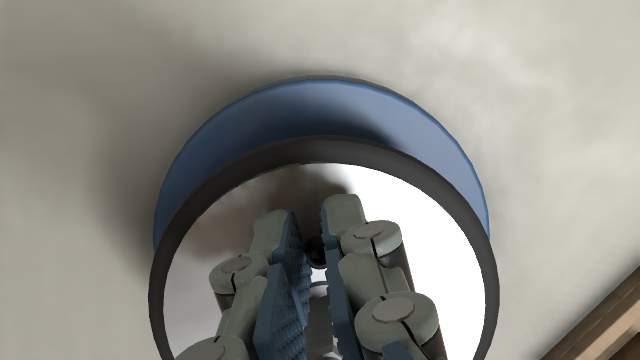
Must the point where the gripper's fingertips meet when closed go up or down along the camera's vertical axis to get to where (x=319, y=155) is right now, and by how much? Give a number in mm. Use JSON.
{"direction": "up", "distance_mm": 32}

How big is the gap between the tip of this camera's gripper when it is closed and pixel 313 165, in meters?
0.032

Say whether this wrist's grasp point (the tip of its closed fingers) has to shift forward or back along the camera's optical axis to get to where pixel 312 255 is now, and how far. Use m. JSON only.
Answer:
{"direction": "forward", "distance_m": 0.019}

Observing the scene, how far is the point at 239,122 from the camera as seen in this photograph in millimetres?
234

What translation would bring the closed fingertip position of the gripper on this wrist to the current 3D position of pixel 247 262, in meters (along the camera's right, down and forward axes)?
(-0.018, -0.003, -0.021)

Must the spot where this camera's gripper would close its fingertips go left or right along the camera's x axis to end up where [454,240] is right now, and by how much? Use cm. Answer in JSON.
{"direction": "right", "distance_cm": 4.6}

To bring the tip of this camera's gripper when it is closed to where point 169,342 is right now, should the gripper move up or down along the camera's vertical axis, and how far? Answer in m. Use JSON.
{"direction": "down", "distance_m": 0.033}

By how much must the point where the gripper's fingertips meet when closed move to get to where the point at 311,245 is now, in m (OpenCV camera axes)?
(-0.001, -0.003, 0.014)

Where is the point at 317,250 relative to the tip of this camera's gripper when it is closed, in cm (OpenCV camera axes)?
(0.1, -0.1, 1.9)

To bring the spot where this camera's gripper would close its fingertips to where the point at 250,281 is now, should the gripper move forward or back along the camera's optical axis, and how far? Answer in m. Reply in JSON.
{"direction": "back", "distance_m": 0.027}

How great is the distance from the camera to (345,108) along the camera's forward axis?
233 millimetres

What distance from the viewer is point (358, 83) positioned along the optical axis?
9.09 inches

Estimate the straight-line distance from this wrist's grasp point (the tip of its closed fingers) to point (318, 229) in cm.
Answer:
2.1

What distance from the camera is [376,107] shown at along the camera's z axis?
23.3 centimetres

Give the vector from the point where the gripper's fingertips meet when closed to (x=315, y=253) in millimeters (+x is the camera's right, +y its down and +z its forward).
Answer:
(0, 0, 19)

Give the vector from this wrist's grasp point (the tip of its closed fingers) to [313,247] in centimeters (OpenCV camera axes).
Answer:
(-0.1, -0.3, 1.5)

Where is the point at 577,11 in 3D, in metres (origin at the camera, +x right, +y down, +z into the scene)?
(0.109, -0.071, 0.240)
